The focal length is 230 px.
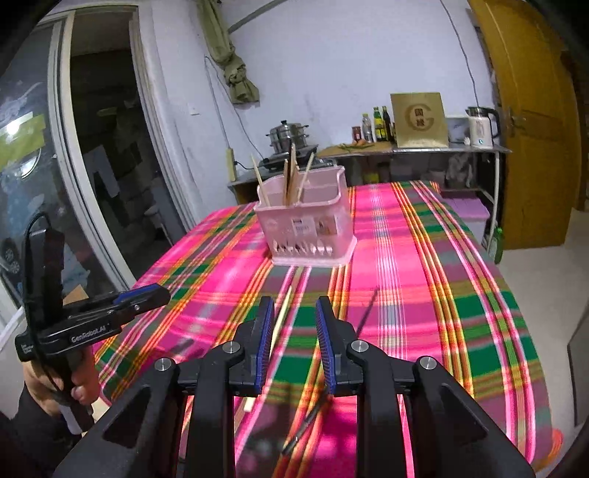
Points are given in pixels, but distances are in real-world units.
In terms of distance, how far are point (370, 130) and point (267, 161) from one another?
75.3cm

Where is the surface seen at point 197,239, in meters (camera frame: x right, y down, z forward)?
(-0.284, -0.020, 0.631)

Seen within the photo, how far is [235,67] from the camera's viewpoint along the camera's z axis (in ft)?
4.219

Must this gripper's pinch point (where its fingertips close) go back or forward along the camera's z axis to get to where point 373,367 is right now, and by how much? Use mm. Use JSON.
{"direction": "back", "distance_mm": 65}

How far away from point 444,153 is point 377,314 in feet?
4.779

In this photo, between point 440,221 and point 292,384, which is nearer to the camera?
point 292,384

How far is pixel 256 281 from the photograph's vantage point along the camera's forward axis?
376 millimetres

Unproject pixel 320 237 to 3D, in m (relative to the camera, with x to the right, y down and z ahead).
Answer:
(0.041, -0.014, 0.342)

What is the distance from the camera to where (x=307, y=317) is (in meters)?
0.278

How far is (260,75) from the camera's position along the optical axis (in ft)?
4.574

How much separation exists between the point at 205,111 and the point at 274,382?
1.547m

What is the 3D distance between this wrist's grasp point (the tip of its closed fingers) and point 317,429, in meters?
0.129

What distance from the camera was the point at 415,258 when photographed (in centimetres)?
31.2

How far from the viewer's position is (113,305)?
150 mm

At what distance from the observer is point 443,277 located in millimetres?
260

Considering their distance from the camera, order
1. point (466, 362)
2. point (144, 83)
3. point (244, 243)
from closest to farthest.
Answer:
point (466, 362), point (244, 243), point (144, 83)

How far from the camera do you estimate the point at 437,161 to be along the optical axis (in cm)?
121.3

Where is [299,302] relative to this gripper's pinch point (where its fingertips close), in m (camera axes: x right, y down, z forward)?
(0.007, 0.040, 0.179)

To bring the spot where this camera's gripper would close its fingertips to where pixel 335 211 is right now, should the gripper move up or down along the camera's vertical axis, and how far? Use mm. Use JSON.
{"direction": "up", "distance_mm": 86}

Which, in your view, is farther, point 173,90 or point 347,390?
point 173,90

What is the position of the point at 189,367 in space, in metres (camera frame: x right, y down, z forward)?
(-0.038, 0.045, 0.069)

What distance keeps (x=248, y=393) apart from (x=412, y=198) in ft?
1.874

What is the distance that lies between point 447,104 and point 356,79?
2.191 feet

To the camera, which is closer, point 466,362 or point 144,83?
point 466,362

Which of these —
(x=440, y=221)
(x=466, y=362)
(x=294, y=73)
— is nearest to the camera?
(x=466, y=362)

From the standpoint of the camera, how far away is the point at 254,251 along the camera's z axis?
1.558 feet

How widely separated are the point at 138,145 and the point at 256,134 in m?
1.859
